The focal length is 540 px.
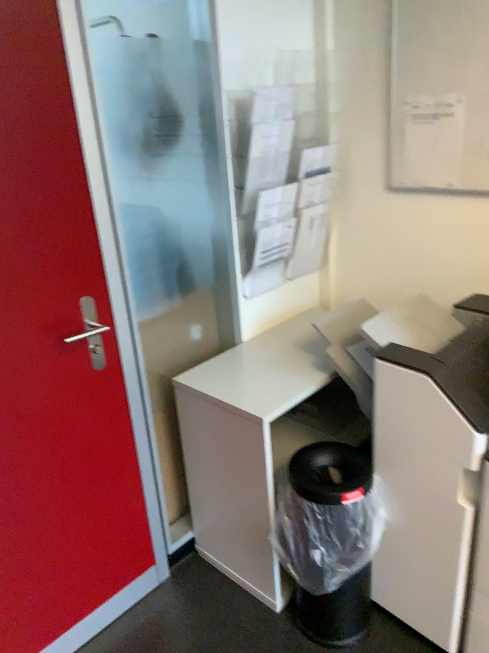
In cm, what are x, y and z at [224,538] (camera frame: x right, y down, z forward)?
(-7, 79, 195)

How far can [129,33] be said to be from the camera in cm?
198

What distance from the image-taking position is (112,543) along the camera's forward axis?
1779mm

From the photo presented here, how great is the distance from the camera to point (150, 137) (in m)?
1.76

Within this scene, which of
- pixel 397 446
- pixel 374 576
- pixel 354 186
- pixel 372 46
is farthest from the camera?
pixel 354 186

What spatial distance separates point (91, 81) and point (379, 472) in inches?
52.7

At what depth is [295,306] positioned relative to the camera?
2.24m

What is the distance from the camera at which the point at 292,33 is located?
1.89 meters

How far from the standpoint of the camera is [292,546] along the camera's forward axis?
63.9 inches

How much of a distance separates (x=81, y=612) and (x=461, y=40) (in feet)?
7.12

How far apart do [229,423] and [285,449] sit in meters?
0.37

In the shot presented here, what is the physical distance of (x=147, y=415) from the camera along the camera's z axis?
1791 millimetres

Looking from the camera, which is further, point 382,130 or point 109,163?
point 382,130

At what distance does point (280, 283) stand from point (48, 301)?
3.12ft

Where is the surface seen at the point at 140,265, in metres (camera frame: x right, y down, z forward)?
(-0.37, -0.19, 1.92)

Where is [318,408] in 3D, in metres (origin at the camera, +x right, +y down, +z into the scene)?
(0.31, 0.37, 2.22)

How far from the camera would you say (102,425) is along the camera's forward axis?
1656mm

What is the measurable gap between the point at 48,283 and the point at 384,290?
134 centimetres

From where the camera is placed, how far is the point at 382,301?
7.25 feet

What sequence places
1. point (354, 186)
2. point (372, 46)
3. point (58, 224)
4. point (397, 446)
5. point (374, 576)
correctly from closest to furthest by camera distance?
point (58, 224)
point (397, 446)
point (374, 576)
point (372, 46)
point (354, 186)

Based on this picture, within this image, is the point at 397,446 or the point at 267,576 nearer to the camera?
the point at 397,446

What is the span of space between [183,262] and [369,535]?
5.43 ft

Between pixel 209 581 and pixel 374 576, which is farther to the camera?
pixel 209 581
